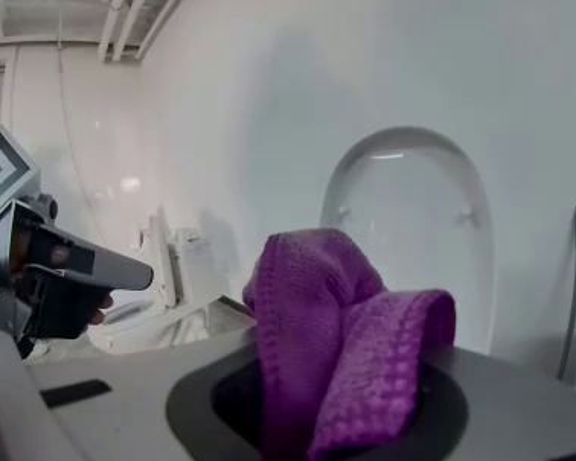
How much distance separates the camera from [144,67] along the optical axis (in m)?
2.122

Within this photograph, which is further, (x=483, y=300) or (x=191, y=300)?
(x=191, y=300)

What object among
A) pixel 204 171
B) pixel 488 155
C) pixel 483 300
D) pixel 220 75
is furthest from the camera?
pixel 204 171

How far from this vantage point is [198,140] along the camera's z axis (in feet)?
4.960

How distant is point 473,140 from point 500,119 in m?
0.104

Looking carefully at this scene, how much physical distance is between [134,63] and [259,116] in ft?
8.488

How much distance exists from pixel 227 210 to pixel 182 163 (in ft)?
2.260

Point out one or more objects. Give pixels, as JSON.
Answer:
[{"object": "purple cloth", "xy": [339, 333]}]

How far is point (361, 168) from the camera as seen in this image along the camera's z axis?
0.490 m

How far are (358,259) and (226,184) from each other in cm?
138.5

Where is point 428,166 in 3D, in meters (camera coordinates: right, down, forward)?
(0.279, -0.125, 0.394)

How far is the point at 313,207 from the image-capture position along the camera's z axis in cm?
99.2

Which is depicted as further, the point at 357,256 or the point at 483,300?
the point at 483,300

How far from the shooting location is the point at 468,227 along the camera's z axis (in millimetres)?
358

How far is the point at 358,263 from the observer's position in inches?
4.29

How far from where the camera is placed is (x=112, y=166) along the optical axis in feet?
7.455

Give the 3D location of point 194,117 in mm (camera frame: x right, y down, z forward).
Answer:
(-686, -784, 1496)

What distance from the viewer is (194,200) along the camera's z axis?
173.3 cm
